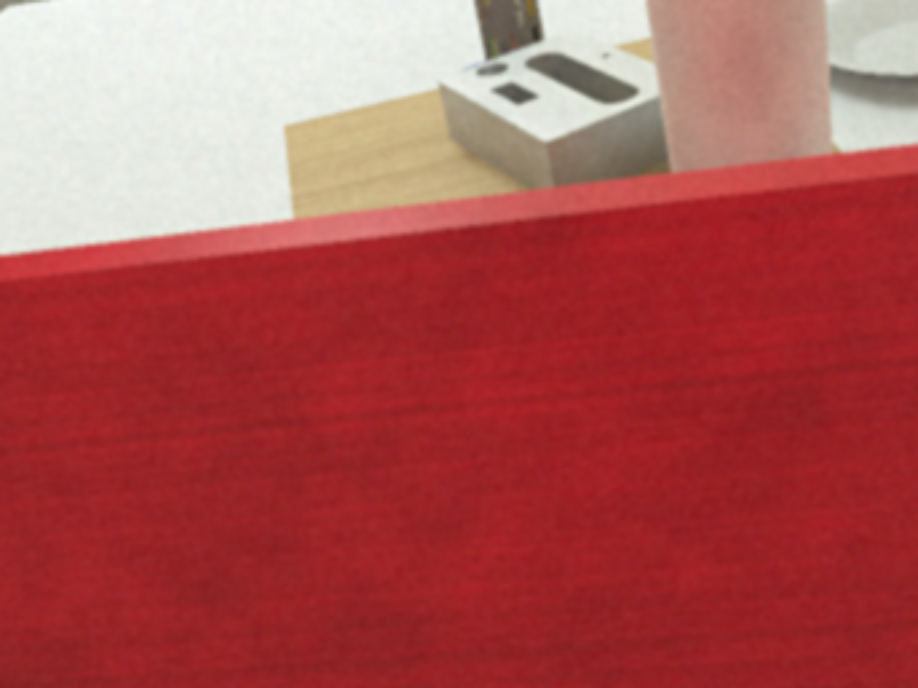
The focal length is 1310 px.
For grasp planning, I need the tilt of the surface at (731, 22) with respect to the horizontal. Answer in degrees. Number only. 89
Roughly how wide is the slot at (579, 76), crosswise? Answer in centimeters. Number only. 3.4
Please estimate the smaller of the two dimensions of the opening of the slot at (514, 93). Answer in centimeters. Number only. 2.0
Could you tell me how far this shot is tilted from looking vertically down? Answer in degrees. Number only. 57
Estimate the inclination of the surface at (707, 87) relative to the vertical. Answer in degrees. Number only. 1
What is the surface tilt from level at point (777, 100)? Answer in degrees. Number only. 89
